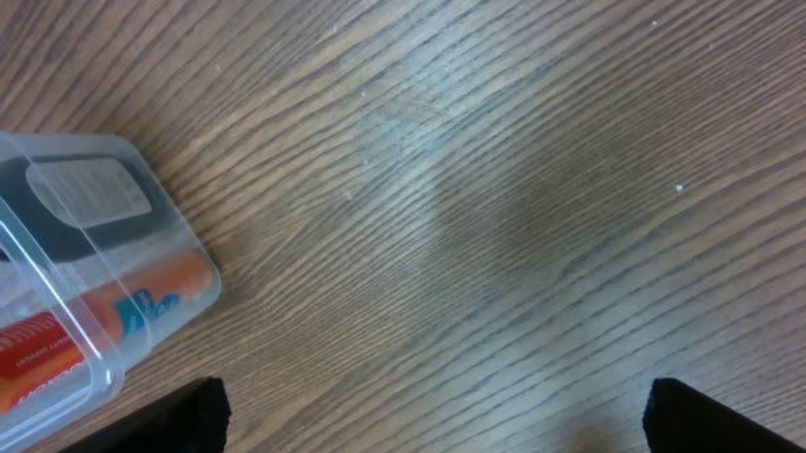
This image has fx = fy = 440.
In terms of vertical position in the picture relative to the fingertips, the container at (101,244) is further up.
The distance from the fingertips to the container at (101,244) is 0.19 m.
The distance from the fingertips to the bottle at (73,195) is 0.21 m.
